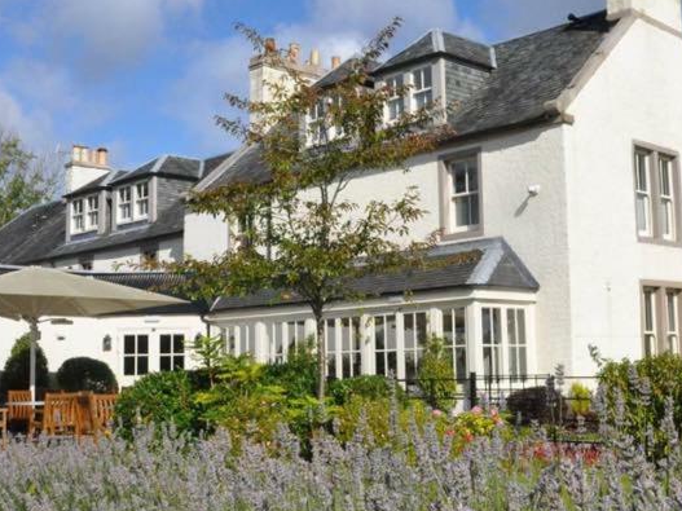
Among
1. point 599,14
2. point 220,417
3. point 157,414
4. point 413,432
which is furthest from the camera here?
point 599,14

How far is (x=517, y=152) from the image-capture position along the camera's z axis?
19391mm

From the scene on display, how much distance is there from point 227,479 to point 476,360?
13032 millimetres

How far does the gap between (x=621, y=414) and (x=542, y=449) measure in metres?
0.70

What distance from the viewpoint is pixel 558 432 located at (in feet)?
16.0

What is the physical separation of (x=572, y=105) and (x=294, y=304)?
8.17 metres

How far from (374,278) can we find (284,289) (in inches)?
283

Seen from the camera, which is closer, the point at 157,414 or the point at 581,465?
the point at 581,465

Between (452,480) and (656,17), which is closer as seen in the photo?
(452,480)

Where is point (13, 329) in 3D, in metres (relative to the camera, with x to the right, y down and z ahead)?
(-8.55, 1.92, 26.39)

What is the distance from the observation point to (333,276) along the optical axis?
1236 cm

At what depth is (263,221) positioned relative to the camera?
45.4ft

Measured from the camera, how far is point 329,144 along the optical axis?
13.0 metres

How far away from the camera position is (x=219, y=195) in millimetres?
13225

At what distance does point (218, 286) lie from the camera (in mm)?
12463

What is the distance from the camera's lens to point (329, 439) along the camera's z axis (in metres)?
5.49

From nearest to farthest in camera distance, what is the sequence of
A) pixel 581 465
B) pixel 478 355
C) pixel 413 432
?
1. pixel 581 465
2. pixel 413 432
3. pixel 478 355

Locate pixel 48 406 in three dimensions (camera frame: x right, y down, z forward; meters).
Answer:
(-4.28, 2.23, 14.79)

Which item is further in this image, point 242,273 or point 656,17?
point 656,17

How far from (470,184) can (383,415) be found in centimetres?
1186

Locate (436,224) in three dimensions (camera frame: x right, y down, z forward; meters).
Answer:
(2.12, -0.69, 21.04)

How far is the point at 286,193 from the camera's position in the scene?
12.8 meters

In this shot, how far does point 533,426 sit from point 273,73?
24.2 m
